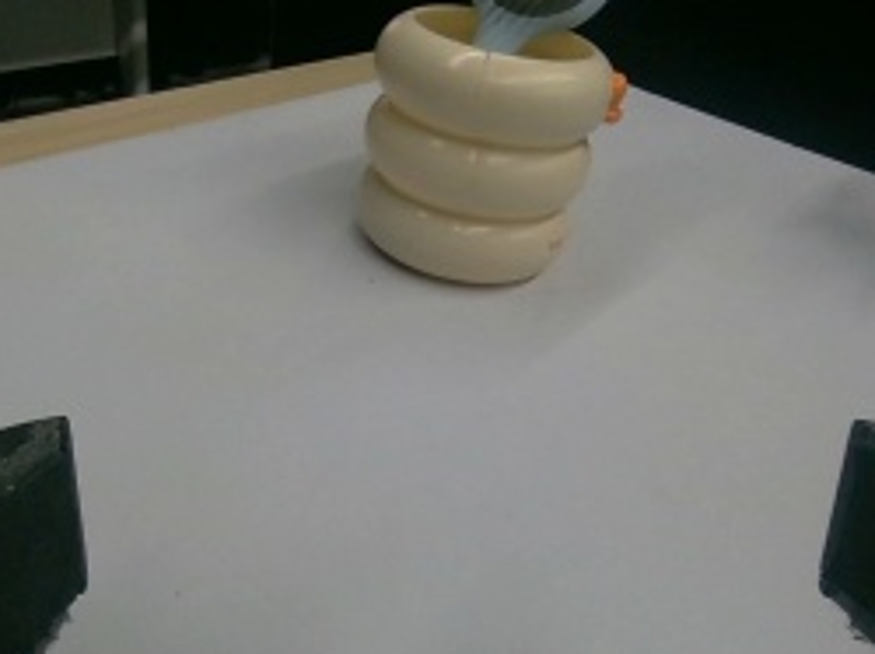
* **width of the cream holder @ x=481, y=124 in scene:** 3.8 inches.
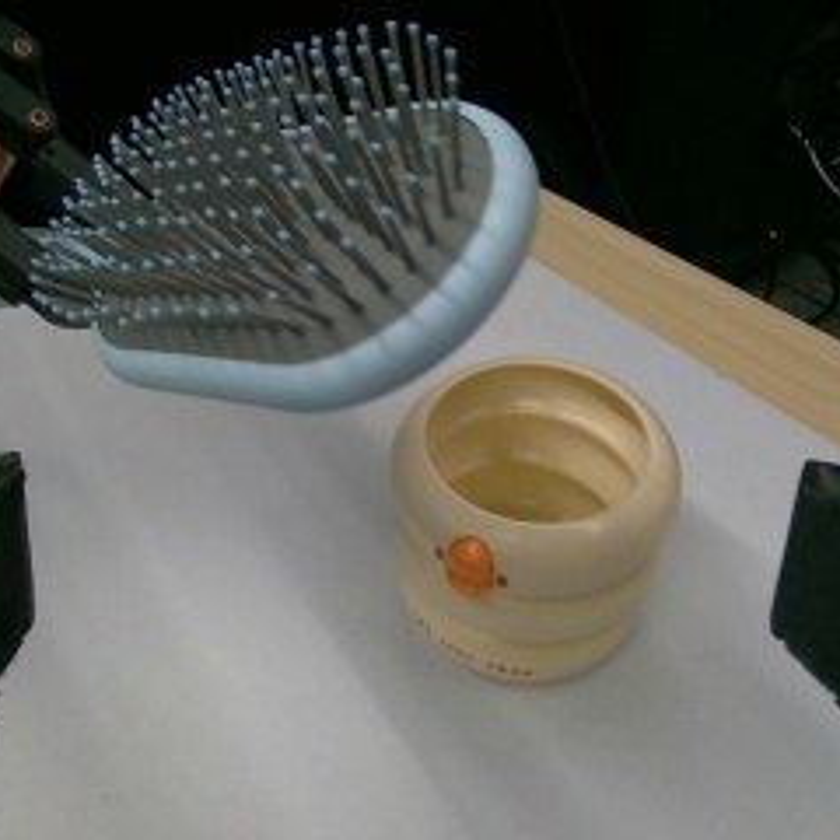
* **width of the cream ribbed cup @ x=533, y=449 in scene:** 3.6 inches.
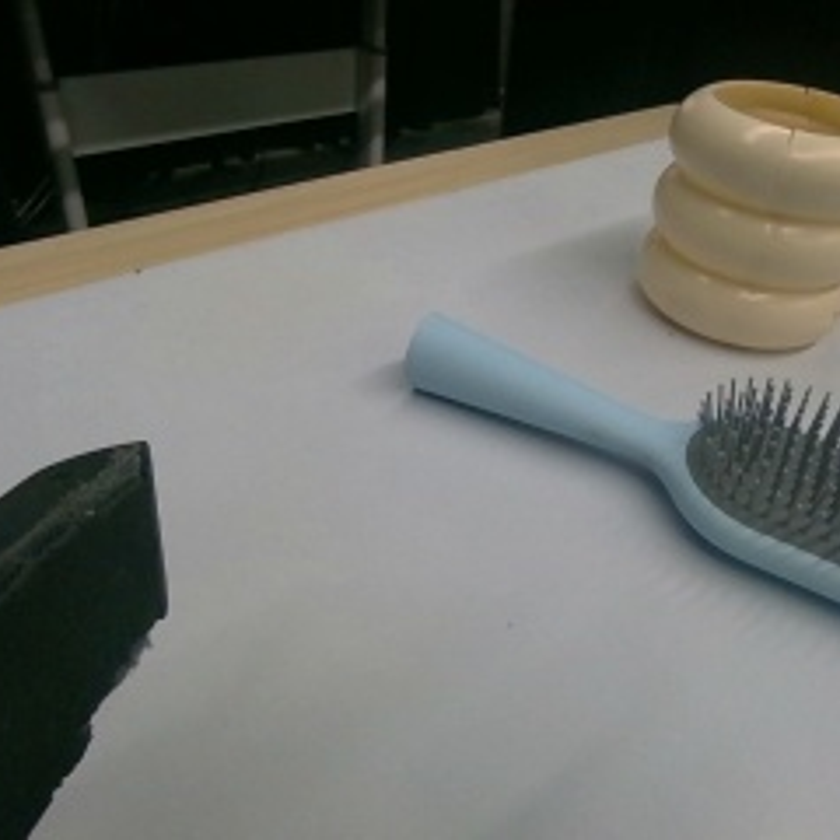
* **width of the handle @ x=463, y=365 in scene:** 0.9 inches.
